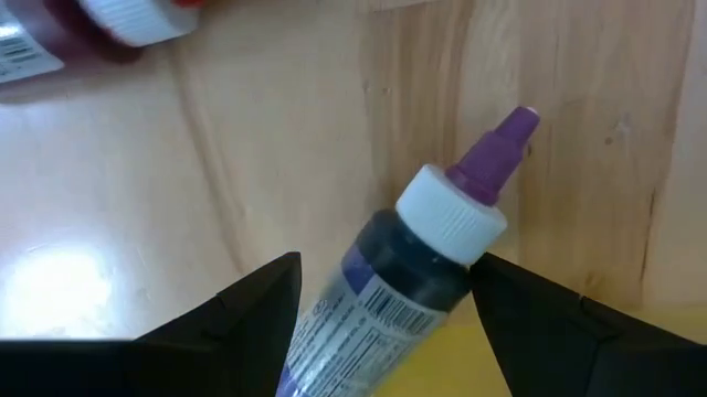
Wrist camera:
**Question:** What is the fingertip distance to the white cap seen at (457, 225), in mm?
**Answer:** 34

